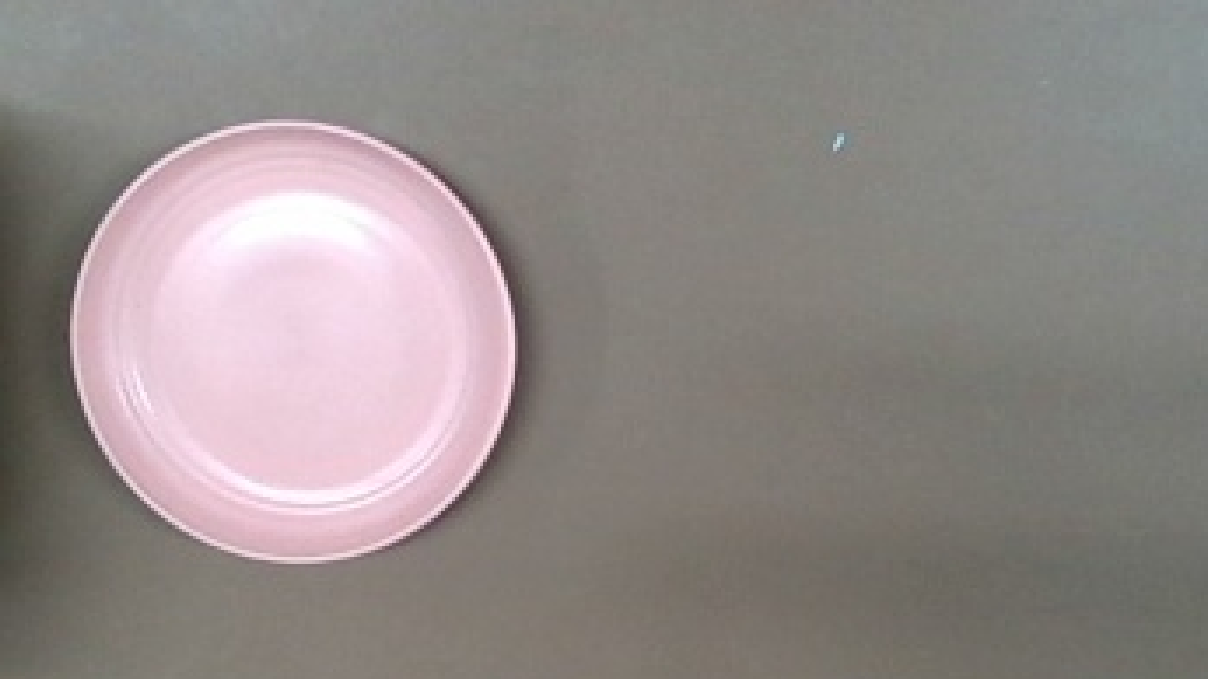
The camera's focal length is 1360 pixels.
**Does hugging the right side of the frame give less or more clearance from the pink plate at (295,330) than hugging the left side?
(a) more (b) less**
(a) more

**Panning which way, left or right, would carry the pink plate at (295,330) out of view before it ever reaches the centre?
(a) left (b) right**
(b) right

